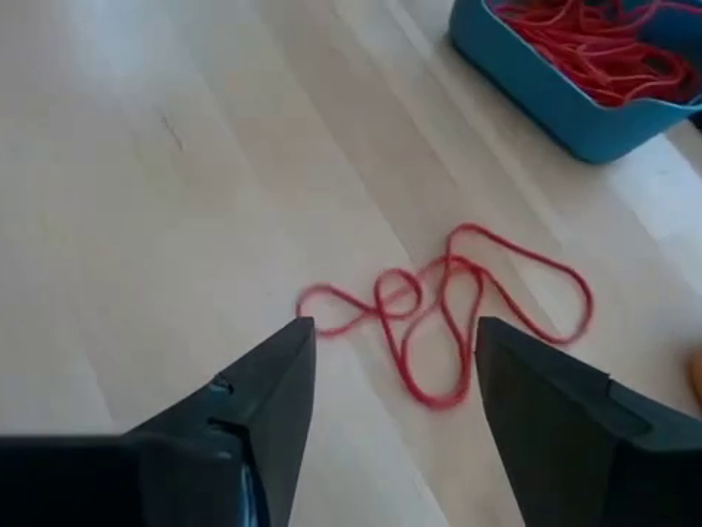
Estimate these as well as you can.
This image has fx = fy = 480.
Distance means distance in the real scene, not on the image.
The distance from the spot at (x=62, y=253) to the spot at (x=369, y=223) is 13.5 cm.
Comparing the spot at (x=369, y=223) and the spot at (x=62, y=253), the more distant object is the spot at (x=369, y=223).
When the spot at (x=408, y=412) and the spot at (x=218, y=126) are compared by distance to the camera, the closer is the spot at (x=408, y=412).
